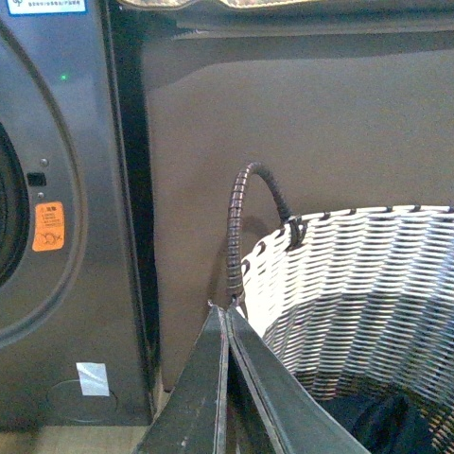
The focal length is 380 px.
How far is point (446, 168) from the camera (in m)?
0.397
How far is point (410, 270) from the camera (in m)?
0.447
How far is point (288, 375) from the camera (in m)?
0.071
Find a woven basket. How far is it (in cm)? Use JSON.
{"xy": [371, 275], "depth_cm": 44.9}
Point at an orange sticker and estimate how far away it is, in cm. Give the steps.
Position in the image: (48, 227)
Edge pixels: (34, 226), (64, 226)
Apparent size = 64 - 34 = 30 px
True size ~ 3.5 cm
Distance = focal length * true size / apparent size = 380 * 3.5 / 30 = 44.3 cm
